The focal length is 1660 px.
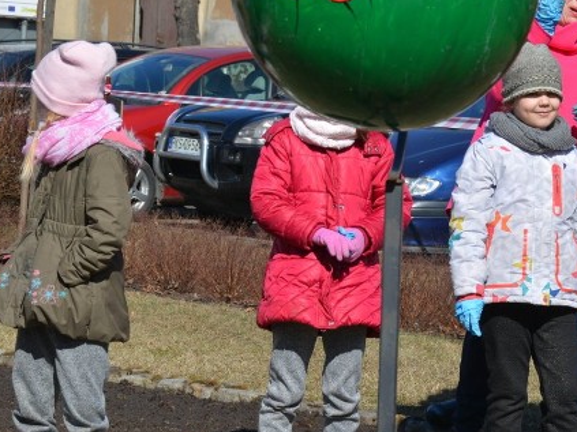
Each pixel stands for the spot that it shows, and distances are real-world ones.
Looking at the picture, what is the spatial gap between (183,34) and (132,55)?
15633mm

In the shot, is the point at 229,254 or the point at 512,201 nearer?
the point at 512,201

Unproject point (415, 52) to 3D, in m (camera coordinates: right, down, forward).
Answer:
(0.23, -0.30, 2.99)

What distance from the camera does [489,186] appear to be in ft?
19.1

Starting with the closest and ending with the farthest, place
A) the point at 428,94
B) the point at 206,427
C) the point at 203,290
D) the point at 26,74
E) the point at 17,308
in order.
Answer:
the point at 428,94 < the point at 17,308 < the point at 206,427 < the point at 203,290 < the point at 26,74

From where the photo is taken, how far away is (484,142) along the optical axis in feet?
19.3

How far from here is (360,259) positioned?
19.3ft

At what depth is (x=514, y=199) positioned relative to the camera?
5.79 m

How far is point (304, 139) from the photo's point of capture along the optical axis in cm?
589

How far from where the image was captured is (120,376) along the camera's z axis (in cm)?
820

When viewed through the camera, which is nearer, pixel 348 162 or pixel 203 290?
pixel 348 162

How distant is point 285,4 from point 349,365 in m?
3.01

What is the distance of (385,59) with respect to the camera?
2.99 m

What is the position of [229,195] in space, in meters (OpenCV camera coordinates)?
(-0.51, -0.18, 14.36)

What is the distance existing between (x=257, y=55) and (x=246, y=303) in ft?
26.2

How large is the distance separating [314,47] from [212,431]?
4338 mm

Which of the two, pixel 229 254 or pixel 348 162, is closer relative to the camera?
pixel 348 162

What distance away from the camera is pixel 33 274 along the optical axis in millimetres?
5505

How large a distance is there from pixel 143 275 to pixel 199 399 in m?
4.03

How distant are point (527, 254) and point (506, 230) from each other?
4.3 inches

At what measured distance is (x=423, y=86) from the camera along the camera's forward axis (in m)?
3.06

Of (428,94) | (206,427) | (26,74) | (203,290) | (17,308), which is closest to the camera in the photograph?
(428,94)

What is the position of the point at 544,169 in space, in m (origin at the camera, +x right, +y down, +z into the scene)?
(0.91, -0.16, 5.83)
